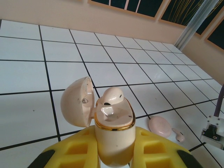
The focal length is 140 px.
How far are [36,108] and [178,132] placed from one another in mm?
298

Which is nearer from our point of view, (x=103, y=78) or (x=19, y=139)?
(x=19, y=139)

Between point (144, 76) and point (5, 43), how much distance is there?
392 millimetres

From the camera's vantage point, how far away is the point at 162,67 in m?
0.537

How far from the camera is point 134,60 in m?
0.499

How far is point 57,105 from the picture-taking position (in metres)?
0.264

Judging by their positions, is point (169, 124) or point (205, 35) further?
point (205, 35)

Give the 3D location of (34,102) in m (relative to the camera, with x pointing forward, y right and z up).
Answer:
(0.253, -0.142, -0.032)

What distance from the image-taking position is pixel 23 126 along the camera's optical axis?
0.714 feet

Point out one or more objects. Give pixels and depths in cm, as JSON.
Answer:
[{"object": "charging case", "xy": [112, 147], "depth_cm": 6.6}]

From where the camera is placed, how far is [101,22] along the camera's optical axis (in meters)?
0.542

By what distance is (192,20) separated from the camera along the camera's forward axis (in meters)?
0.731

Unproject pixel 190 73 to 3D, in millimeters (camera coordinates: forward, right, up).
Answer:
(589, 338, 49)

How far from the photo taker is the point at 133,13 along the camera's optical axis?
0.569m

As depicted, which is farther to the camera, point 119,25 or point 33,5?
point 119,25

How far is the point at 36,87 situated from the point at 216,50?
0.796m

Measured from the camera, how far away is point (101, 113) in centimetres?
7.6

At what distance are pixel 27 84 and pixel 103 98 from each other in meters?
0.249
